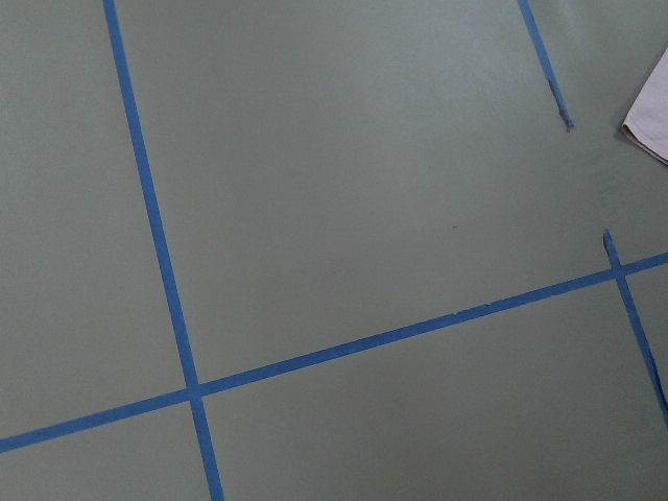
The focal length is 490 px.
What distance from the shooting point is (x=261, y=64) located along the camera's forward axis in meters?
0.46

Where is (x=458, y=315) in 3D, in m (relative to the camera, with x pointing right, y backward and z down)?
(0.112, -0.436, 0.056)

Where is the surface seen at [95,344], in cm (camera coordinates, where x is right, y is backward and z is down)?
(-19.7, -39.9, 7.5)

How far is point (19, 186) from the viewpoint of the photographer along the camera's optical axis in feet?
1.35

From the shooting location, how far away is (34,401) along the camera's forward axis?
387 mm

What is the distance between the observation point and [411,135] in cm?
46.0

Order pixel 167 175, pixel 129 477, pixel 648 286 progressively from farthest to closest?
pixel 648 286 → pixel 167 175 → pixel 129 477

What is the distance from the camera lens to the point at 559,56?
0.49 metres

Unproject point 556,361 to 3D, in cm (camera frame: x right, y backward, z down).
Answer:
(20.1, -43.9, 9.8)

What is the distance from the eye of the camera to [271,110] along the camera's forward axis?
44.9 centimetres

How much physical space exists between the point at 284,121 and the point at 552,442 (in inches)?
14.75

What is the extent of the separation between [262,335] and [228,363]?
0.04 m

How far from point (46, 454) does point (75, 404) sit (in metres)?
0.04

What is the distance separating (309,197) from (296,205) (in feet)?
0.04

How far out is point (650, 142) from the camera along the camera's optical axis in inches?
19.13

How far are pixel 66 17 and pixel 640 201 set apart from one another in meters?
0.57

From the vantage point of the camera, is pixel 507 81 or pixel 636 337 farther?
pixel 507 81

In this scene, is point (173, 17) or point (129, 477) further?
point (173, 17)

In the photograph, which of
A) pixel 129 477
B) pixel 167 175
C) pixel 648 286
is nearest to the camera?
pixel 129 477

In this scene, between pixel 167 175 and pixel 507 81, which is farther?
pixel 507 81

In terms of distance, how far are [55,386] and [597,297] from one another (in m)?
0.48

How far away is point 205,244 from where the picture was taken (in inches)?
16.61

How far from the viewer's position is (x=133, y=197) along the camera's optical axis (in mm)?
422
